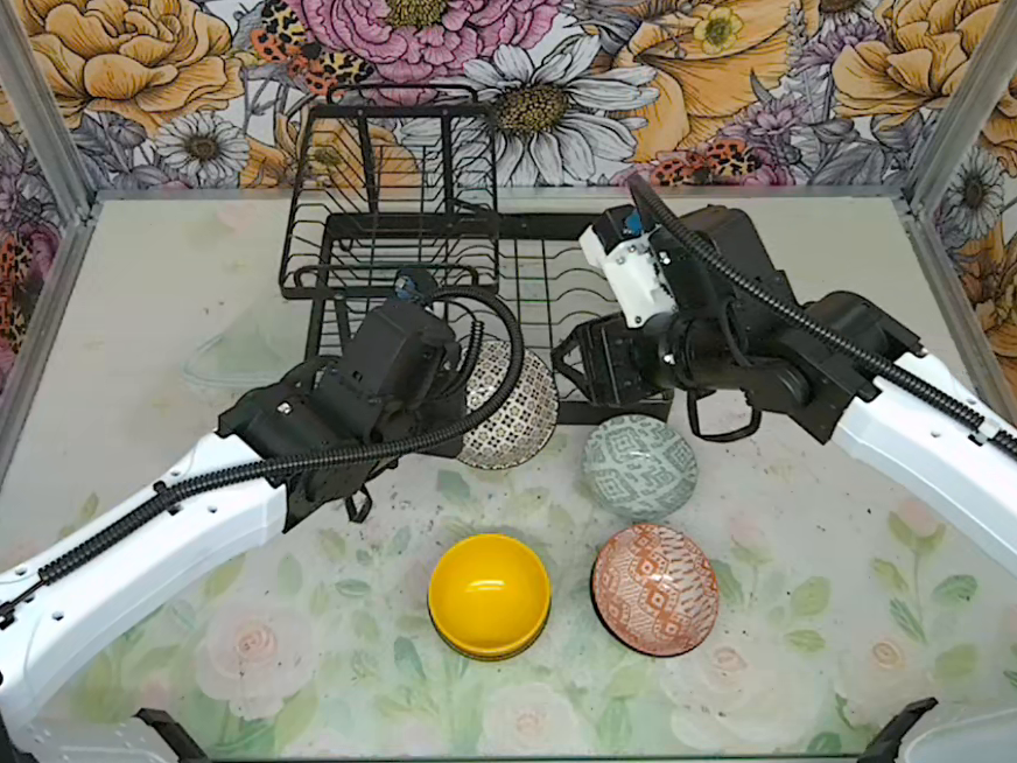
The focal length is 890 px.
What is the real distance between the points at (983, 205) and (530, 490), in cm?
70.7
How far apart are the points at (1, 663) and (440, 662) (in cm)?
49.8
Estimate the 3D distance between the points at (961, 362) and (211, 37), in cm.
99.7
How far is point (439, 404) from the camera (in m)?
0.71
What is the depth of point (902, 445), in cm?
49.4
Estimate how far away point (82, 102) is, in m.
1.16
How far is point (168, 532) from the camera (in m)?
0.49
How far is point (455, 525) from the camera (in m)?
0.93
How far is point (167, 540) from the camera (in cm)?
48.4
